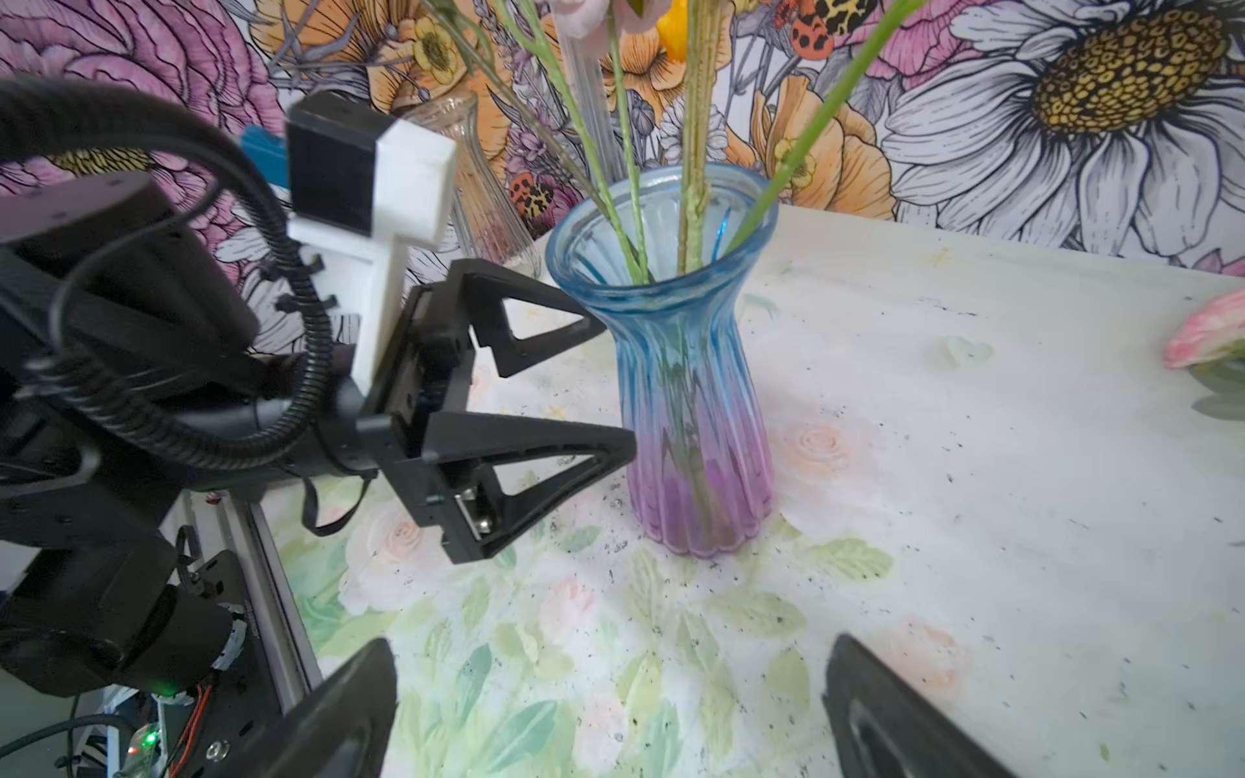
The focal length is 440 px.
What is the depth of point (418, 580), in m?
0.365
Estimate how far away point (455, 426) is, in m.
0.156
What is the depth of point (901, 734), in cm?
6.8
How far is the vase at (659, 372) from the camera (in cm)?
26.4
